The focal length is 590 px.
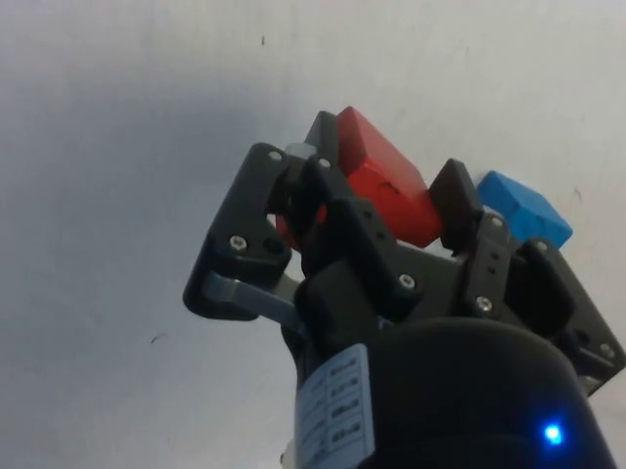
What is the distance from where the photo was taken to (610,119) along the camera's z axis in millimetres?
411

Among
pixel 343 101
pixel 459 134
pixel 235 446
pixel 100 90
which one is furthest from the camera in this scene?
pixel 235 446

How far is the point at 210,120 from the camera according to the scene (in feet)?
1.217

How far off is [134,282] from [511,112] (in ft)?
0.947

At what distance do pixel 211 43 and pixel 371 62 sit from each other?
0.096m

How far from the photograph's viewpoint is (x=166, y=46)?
342 millimetres

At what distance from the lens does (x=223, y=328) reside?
0.473 m

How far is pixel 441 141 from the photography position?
1.319 feet

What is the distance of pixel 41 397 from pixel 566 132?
1.479 feet

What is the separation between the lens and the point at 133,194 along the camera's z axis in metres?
0.394

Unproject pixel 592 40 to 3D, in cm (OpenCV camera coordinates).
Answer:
(17.3, -12.8, 37.5)

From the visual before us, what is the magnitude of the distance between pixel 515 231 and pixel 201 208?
0.687 feet

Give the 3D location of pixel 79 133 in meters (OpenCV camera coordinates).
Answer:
(-0.143, -0.068, 0.365)

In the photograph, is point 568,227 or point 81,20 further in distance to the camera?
point 568,227

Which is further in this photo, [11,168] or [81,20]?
[11,168]

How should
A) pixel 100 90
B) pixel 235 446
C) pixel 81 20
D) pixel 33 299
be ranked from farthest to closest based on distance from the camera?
1. pixel 235 446
2. pixel 33 299
3. pixel 100 90
4. pixel 81 20

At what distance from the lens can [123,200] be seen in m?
0.395

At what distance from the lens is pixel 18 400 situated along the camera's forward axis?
48.8cm

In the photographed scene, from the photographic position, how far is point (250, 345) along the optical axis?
487mm

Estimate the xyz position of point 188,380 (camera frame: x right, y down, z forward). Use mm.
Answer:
(-106, 114, 501)

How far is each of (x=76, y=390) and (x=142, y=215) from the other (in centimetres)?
18.1

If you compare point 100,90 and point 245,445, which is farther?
point 245,445

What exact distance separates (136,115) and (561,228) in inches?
11.10
